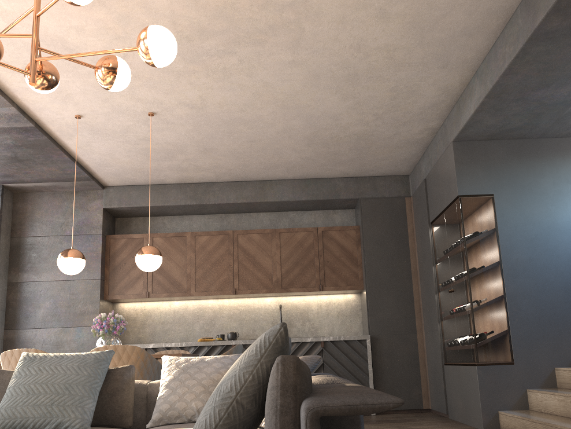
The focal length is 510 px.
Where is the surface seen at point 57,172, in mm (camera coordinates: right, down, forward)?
(-2746, -496, 6240)

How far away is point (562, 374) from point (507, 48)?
281 cm

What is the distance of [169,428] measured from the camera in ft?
7.77

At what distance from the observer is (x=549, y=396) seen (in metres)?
4.08

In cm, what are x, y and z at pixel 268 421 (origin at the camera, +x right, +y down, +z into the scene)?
(-5, 55, 131)

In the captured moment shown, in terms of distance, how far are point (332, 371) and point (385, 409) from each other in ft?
16.8

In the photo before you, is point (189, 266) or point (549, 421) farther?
point (189, 266)

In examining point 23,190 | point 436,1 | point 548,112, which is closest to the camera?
point 436,1

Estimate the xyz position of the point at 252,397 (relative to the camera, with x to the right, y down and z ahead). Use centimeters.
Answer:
(-10, 53, 145)

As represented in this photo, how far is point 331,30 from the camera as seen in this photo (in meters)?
3.92

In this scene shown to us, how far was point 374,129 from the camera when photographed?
18.2 ft

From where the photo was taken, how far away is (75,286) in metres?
6.50

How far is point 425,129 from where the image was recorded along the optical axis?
559 cm

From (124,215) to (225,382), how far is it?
6.08m

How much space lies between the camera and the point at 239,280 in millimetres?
6651

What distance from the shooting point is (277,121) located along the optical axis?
208 inches

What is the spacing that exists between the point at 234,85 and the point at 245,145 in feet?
4.12

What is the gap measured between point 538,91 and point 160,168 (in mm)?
4179

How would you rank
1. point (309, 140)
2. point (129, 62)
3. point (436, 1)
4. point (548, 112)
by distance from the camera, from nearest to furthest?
point (436, 1) < point (129, 62) < point (548, 112) < point (309, 140)

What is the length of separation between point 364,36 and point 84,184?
14.0ft

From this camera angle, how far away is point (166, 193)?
6848 millimetres

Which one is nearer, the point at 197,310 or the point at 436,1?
the point at 436,1

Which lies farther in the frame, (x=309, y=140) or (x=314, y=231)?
(x=314, y=231)
